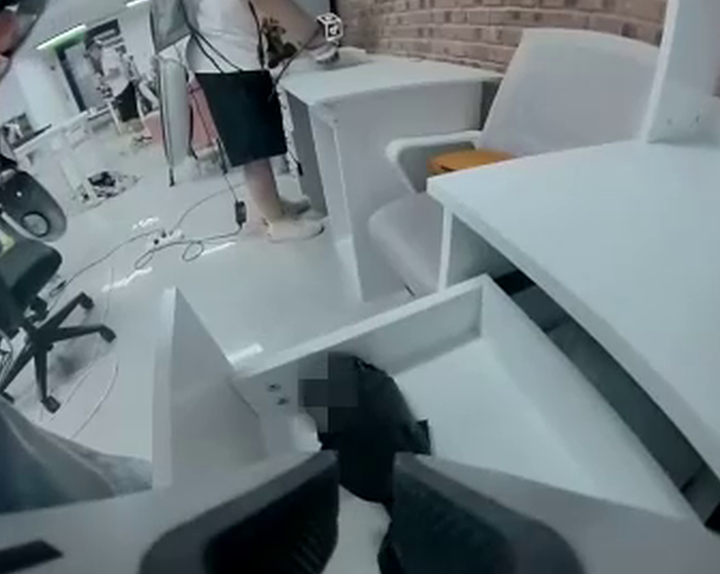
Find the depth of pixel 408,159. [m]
0.888 m
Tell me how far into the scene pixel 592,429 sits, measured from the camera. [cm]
25.0 cm
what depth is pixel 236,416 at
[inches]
10.7 in
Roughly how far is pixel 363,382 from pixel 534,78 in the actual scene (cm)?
87.0 cm
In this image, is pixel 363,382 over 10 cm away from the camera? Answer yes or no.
yes
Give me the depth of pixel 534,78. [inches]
27.8 in
